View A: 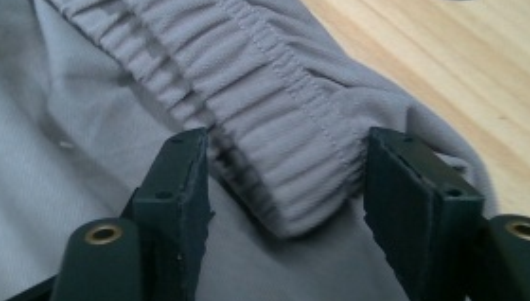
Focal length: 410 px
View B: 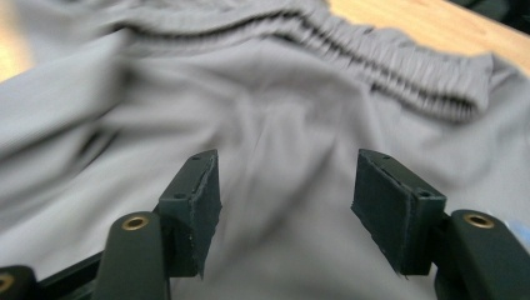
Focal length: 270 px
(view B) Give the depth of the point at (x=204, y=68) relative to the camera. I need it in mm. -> About 195 millimetres.
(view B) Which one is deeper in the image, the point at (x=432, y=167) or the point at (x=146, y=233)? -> The point at (x=432, y=167).
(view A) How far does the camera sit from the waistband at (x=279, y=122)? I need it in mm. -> About 101 millimetres.
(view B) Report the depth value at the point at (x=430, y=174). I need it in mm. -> About 186 millimetres.
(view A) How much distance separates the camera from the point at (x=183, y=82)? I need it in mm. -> About 111 millimetres.
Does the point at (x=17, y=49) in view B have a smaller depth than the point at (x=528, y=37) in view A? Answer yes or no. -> No.
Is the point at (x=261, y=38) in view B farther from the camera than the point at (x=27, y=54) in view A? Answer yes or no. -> Yes.
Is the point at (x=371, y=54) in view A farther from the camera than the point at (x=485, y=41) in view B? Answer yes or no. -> No.
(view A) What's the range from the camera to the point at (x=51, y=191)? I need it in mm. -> About 96 millimetres.
